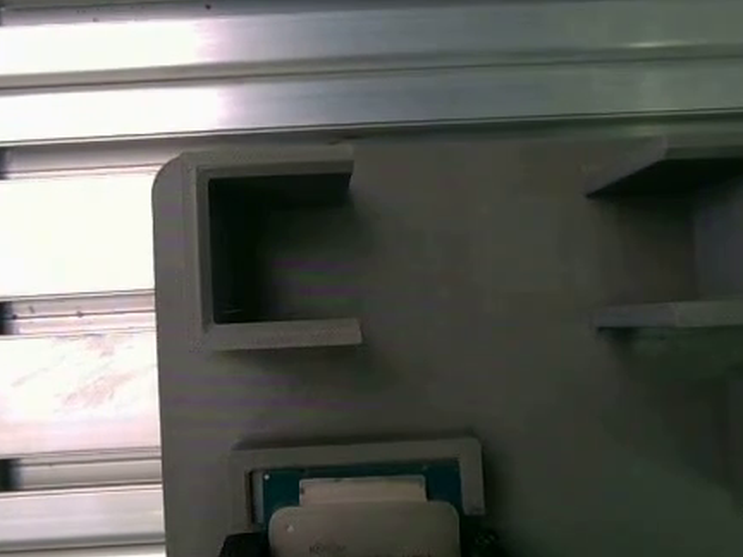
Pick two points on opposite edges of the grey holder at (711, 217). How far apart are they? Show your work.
Real size ≈ 3.6 cm
Edges: (708, 145), (717, 325)
Size in the image = √((717 - 708)² + (325 - 145)²) = 180 px
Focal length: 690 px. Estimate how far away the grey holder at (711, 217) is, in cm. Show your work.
Depth = focal length · real size / size in the image = 690 · 3.6 / 180 = 13.8 cm
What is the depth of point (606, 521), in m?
0.168
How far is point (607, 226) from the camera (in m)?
0.170
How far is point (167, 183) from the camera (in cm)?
16.8
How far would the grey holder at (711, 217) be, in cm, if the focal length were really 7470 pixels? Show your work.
Depth = focal length · real size / size in the image = 7470 · 3.6 / 180 = 149.4 cm
